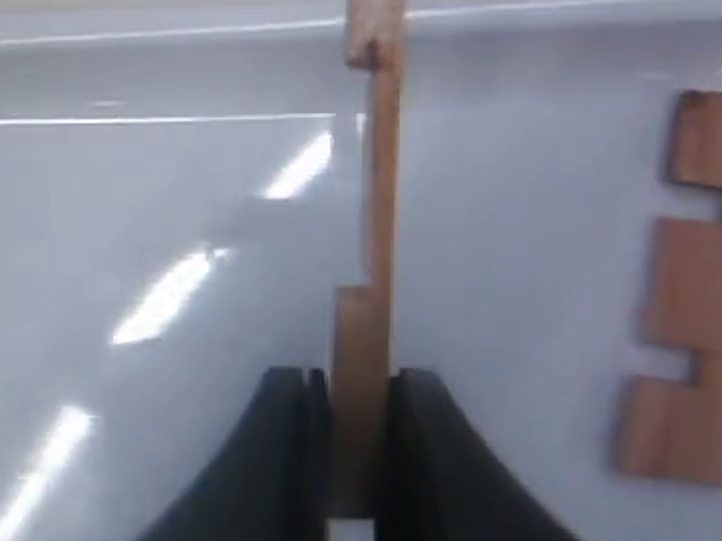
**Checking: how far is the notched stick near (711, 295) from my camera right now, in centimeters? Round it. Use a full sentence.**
In this image, the depth of the notched stick near (711, 295) is roughly 19 cm.

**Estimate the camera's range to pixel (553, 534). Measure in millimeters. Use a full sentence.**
Along the camera's viewing axis, pixel (553, 534) is 83 mm out.

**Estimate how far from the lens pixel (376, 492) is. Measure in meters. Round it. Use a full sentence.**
Relative to the camera, pixel (376, 492) sits at a depth of 0.09 m.

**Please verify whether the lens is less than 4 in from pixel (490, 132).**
no

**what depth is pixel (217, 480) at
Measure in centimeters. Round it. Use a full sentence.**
The estimated depth of pixel (217, 480) from the camera is 9 cm.

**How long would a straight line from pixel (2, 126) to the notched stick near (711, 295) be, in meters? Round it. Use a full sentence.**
Measured in 3D, the distance from pixel (2, 126) to the notched stick near (711, 295) is 0.14 m.

